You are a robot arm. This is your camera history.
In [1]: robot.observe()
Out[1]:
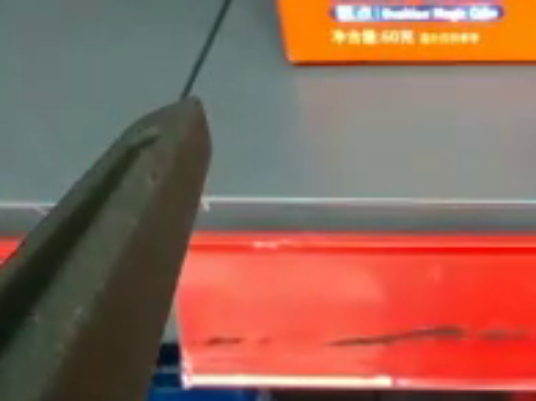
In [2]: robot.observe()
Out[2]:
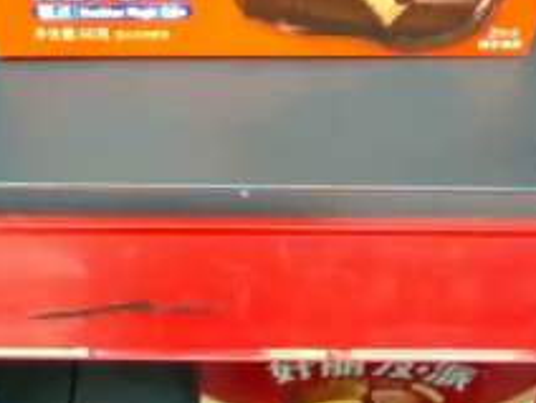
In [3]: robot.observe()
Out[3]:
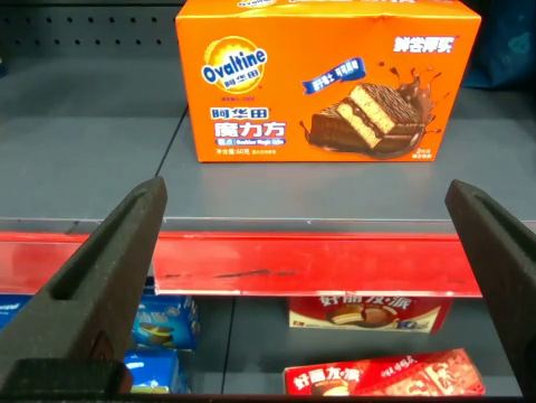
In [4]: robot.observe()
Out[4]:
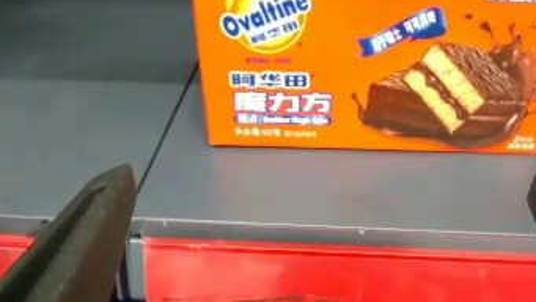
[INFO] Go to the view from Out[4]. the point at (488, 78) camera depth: 0.255 meters.
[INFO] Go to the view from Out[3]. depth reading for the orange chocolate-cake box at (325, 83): 0.243 meters.
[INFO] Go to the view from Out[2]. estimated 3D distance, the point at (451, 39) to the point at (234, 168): 0.095 meters.
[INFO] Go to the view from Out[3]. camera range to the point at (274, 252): 0.227 meters.
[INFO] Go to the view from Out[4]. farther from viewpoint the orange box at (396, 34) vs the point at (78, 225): The orange box at (396, 34).
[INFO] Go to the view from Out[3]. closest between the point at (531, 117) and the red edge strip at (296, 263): The red edge strip at (296, 263).
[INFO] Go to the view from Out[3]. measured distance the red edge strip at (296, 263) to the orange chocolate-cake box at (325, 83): 0.121 meters.
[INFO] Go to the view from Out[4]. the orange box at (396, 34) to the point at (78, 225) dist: 0.193 meters.
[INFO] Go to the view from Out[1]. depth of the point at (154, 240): 0.109 meters.
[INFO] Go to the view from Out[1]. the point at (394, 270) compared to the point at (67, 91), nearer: The point at (394, 270).
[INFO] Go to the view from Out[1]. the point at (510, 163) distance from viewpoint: 0.231 meters.
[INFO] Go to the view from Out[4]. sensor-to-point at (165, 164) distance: 0.269 meters.
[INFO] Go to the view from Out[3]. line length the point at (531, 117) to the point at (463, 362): 0.326 meters.
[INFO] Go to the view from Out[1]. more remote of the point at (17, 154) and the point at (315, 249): The point at (17, 154).
